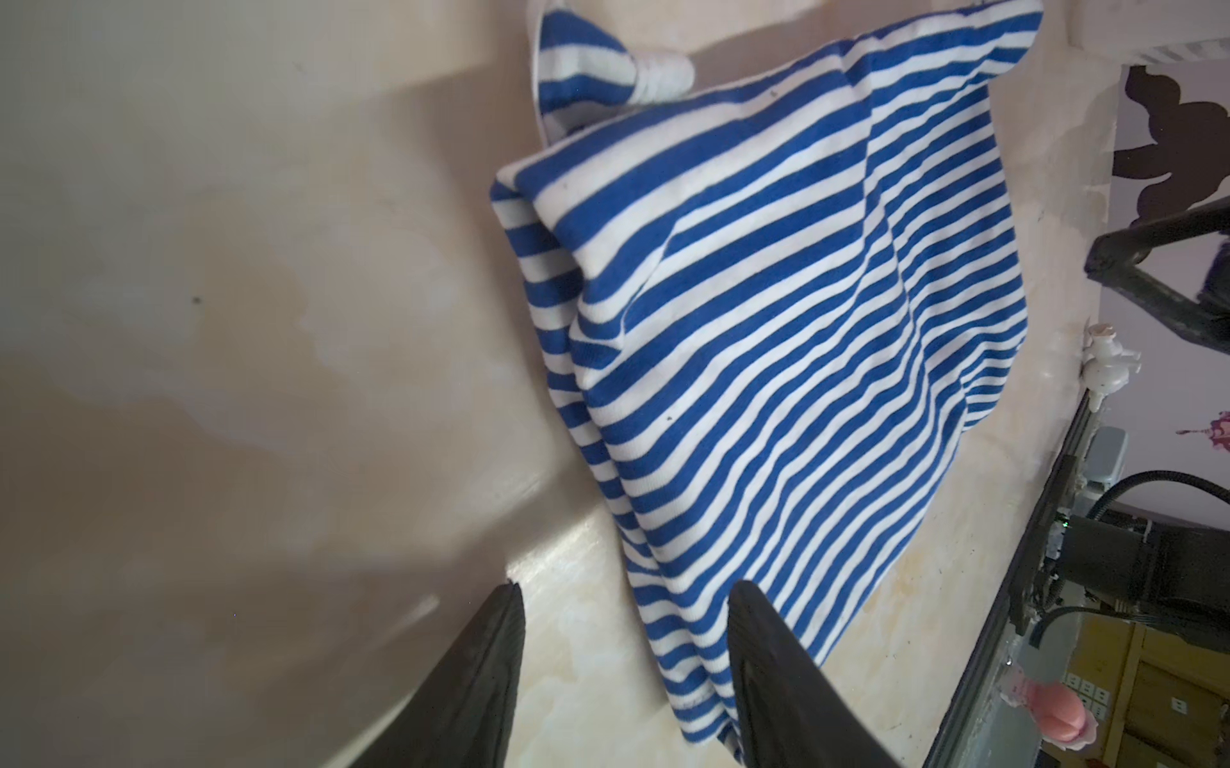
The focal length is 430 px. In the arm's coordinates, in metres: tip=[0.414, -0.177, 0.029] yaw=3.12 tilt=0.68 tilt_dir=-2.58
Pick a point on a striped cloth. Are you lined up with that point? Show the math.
Striped cloth: pixel (762, 238)
Where the gripper would land if lowered vertically: (571, 573)
Error right in the image ≈ 0.040 m
Error up in the image ≈ 0.080 m
Image right, in the arm's axes = (cos(yaw), sin(yaw)) = (cos(3.12), sin(3.12)) = (-1.000, 0.022)
Image up, in the arm's axes = (-sin(yaw), cos(yaw)) = (-0.022, -1.000)
Move = error right · image right + error up · image up = 0.040 · (-1.000, 0.022) + 0.080 · (-0.022, -1.000) = (-0.042, -0.079) m
Target = tip + move = (0.414, -0.177) + (-0.042, -0.079) = (0.372, -0.256) m
Length of the move = √((-0.042)² + (-0.079)²) = 0.089 m
Lined up (within 0.02 m)? 0.089 ≥ 0.02, so no
